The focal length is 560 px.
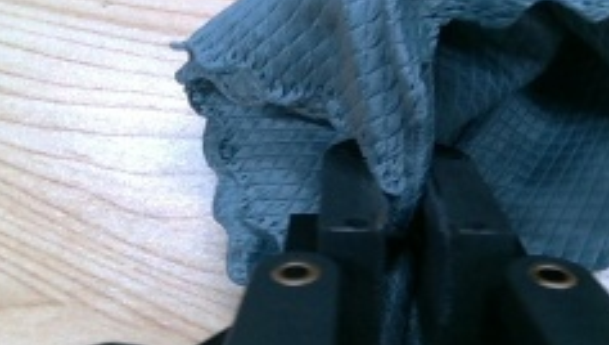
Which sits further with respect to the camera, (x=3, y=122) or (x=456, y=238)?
(x=3, y=122)

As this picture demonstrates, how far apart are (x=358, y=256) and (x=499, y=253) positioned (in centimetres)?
1.8

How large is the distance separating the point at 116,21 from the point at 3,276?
0.215 ft

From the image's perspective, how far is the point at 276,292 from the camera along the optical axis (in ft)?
0.22

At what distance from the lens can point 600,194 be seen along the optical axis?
9.0 centimetres

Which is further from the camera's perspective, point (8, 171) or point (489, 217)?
point (8, 171)

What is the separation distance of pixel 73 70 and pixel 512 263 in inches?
4.38

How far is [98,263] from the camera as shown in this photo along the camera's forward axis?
115 mm

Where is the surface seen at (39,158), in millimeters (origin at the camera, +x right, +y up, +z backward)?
(-58, 3, -127)

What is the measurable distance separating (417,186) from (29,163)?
0.09 meters

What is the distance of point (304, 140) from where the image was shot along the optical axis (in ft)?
0.31

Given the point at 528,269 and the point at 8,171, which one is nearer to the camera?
the point at 528,269

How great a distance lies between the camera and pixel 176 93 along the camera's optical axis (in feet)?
0.43

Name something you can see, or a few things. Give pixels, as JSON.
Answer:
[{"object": "cloth", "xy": [445, 81]}]

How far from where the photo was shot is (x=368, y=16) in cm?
7.8

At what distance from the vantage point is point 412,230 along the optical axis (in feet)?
0.28

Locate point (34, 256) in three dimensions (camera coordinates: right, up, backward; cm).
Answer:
(-5.4, -1.7, -11.7)

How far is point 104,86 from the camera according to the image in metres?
0.13
